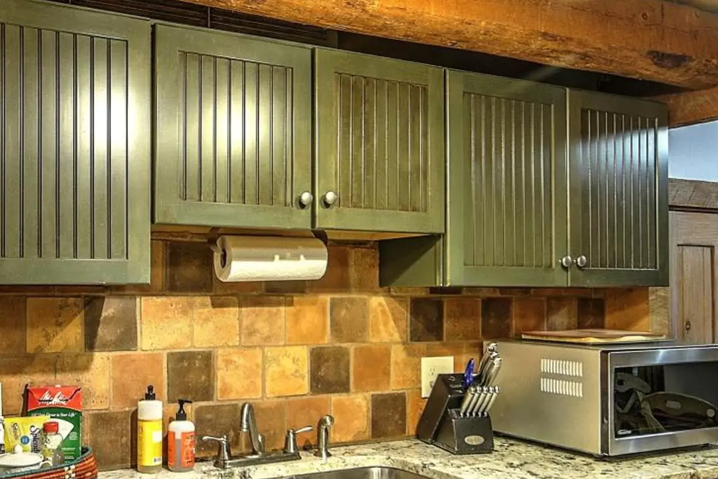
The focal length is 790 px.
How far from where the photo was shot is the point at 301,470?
222 cm

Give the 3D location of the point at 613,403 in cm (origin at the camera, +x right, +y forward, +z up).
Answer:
(71, 241, -47)

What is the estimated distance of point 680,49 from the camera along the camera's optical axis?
2696 millimetres

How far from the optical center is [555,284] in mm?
2661

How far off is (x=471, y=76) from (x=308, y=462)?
4.09 ft

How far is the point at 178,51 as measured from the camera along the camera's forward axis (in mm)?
1917

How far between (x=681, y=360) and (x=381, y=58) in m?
1.29

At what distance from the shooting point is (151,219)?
1.87 m

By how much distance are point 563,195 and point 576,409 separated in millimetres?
678

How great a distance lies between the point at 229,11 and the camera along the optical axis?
2.20 m

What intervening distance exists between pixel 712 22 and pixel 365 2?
134 centimetres

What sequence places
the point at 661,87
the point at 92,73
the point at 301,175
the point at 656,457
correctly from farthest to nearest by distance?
the point at 661,87
the point at 656,457
the point at 301,175
the point at 92,73

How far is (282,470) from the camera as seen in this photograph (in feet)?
7.25

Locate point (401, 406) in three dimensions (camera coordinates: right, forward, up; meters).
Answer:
(0.13, 2.69, -0.56)

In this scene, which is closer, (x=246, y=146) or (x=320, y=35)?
(x=246, y=146)

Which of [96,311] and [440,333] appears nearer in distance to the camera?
[96,311]

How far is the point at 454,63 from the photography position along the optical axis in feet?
9.08

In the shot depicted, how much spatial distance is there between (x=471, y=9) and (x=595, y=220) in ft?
3.02

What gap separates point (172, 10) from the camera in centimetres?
213

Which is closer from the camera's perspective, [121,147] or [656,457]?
[121,147]

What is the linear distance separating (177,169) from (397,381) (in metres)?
1.15

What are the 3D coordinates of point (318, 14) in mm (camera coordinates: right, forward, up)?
(-111, 2035, 568)

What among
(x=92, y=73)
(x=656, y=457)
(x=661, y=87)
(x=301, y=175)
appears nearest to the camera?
(x=92, y=73)
